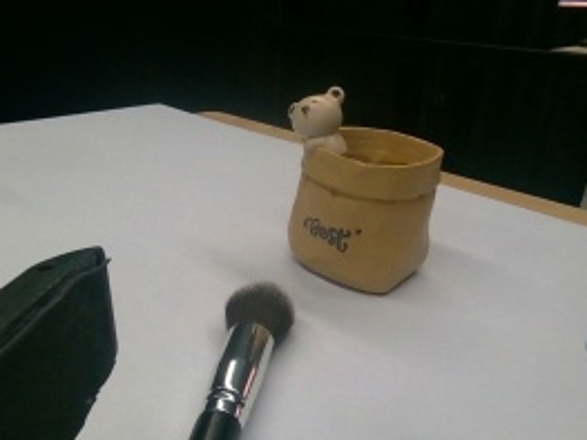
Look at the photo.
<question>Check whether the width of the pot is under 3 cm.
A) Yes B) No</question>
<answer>B</answer>
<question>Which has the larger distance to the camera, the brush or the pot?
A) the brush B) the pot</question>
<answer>B</answer>
